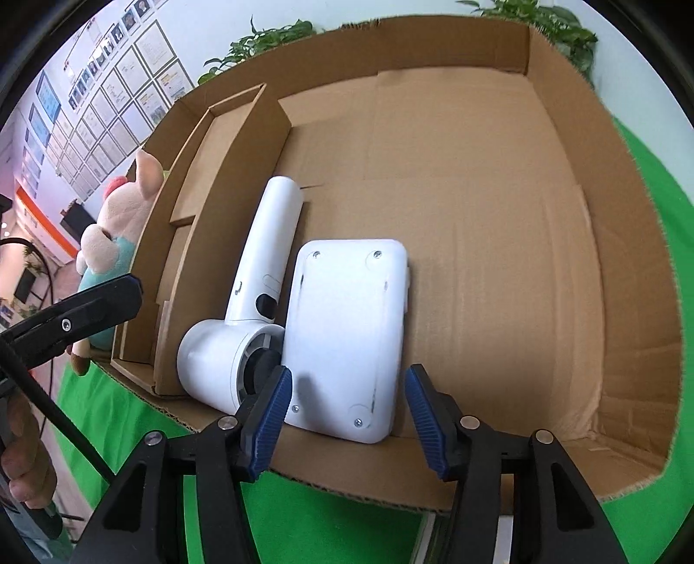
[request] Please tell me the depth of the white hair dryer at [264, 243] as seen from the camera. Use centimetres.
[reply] 15.0
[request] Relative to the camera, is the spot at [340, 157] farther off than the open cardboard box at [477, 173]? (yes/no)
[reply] yes
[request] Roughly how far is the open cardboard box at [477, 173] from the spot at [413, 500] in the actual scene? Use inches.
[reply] 7.0
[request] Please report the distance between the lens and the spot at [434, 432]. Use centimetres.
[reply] 7.5
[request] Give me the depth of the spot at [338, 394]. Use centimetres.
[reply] 12.0
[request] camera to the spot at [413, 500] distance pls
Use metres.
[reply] 0.073
